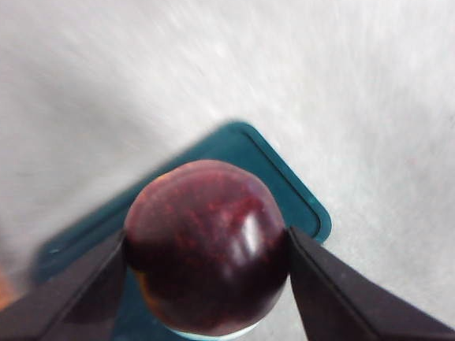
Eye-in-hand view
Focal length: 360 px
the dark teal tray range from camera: 40.1 cm
